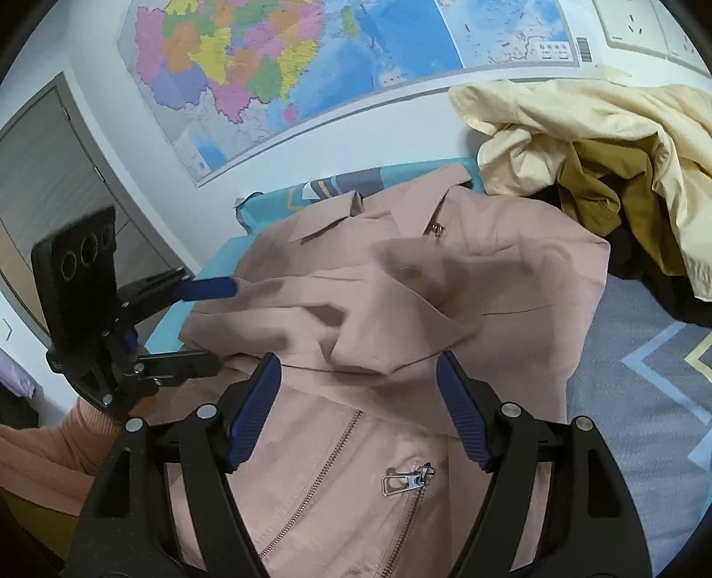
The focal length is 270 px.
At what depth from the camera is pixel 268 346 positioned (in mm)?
237

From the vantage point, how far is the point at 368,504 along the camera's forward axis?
0.419 feet

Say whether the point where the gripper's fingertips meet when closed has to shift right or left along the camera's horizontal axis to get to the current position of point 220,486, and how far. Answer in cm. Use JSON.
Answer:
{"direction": "left", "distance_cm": 3.1}

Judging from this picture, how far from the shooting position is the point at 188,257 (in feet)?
4.205

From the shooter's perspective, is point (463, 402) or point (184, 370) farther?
point (184, 370)

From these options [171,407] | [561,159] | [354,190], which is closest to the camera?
[561,159]

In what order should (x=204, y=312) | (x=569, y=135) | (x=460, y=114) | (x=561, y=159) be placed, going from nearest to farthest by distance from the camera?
(x=569, y=135) < (x=561, y=159) < (x=460, y=114) < (x=204, y=312)

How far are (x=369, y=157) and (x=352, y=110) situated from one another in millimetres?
77

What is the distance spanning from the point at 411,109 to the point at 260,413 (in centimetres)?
34.4

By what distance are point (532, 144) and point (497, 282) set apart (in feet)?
0.392

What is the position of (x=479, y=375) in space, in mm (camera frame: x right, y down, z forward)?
(73, 52, 147)

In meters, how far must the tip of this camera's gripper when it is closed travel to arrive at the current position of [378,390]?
0.061

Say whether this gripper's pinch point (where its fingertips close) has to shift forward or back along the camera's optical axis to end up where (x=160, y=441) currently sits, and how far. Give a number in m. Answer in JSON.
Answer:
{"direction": "back", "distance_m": 0.072}

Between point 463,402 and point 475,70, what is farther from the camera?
point 475,70

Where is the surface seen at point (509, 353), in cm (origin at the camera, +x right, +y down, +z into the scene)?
(9.1, 3.9, 14.2)

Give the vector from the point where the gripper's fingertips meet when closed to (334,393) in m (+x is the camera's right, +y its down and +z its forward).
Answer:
(-0.017, 0.042, 0.066)

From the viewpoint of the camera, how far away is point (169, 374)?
0.419 ft

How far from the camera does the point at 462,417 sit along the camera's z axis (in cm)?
8.0

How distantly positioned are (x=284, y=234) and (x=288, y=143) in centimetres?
19.1

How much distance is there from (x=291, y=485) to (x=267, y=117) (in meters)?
0.507

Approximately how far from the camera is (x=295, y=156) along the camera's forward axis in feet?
1.441

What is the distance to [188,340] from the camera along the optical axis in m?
0.287

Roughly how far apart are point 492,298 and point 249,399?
6.26 inches

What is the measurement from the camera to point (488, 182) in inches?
8.75

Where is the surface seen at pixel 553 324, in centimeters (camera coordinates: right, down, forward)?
(11.9, 2.2, 13.3)

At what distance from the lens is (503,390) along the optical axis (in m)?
0.132

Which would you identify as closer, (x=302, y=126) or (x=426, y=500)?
(x=426, y=500)
